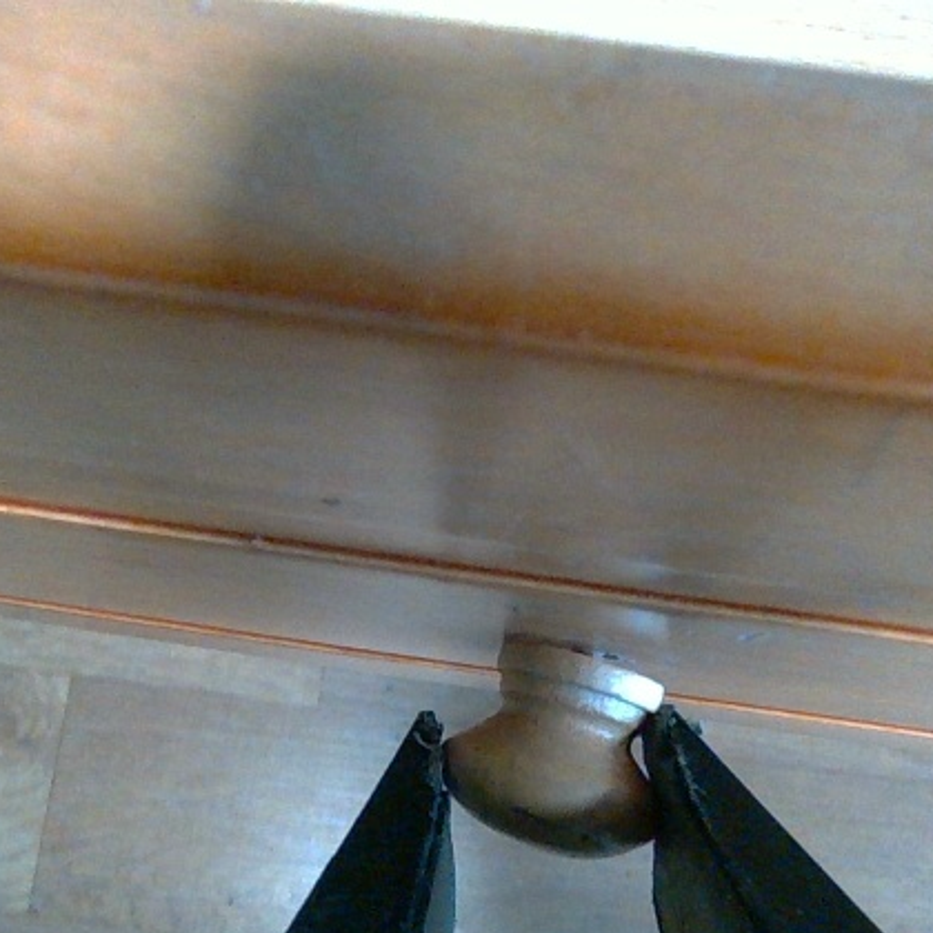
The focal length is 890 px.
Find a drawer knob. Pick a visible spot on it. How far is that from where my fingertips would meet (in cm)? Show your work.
Where the fingertips would meet: pixel (522, 742), depth ~ 10.0 cm
Drawer knob: pixel (554, 756), depth ~ 8.7 cm
Ahead = object depth - fingertip depth = 8.7 - 10.0 = -1.3 cm
Right of the fingertips ~ 0.2 cm
Down from the fingertips ~ -0.2 cm
Straight-line distance = sqrt(ahead**2 + right**2 + down**2) = sqrt((-1.3)**2 + 0.2**2 + (-0.2)**2) = 1.3 cm
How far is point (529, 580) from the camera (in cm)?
8.2
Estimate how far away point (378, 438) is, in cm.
6.5
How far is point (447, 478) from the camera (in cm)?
6.8
